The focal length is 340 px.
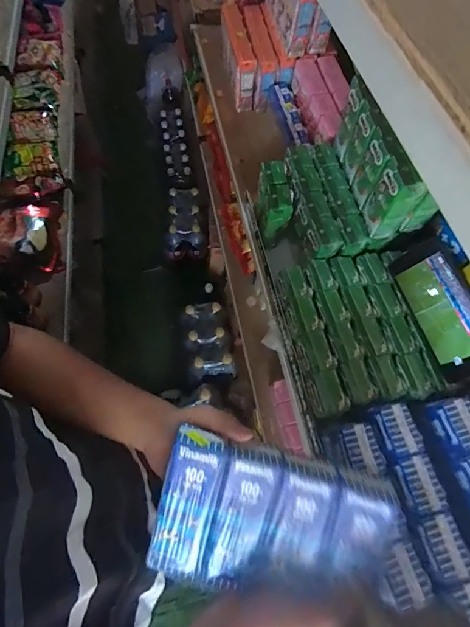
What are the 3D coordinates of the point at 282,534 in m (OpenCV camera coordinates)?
(0.041, 0.189, 0.346)

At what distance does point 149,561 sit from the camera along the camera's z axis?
35.3 cm

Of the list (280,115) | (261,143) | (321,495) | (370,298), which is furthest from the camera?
(261,143)

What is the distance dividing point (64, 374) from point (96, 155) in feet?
5.320

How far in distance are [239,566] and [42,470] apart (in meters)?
0.195

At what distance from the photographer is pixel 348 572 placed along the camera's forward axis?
0.338m

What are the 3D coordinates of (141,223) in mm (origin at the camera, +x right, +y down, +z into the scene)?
(-451, -447, 1591)

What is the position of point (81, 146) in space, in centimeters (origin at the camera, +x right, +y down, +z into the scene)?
(-76.7, -84.5, 157.9)

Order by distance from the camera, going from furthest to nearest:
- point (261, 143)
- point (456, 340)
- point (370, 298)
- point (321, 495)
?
point (261, 143) → point (370, 298) → point (456, 340) → point (321, 495)

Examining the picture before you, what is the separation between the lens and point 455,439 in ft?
1.382

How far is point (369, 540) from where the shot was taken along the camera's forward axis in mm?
335

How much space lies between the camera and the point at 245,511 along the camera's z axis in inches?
13.54

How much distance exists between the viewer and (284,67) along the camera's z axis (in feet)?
2.049

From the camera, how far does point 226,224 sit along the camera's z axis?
102.9 centimetres

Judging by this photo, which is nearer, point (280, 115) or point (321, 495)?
point (321, 495)

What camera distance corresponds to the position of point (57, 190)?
1007mm

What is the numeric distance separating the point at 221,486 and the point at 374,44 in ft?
1.175

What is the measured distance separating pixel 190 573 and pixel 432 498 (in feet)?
0.809

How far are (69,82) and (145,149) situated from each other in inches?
20.20

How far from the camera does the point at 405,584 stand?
36.5 cm

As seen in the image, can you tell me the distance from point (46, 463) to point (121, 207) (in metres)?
1.427

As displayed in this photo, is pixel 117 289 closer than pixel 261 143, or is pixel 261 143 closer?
pixel 261 143

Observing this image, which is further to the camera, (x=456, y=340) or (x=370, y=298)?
(x=370, y=298)
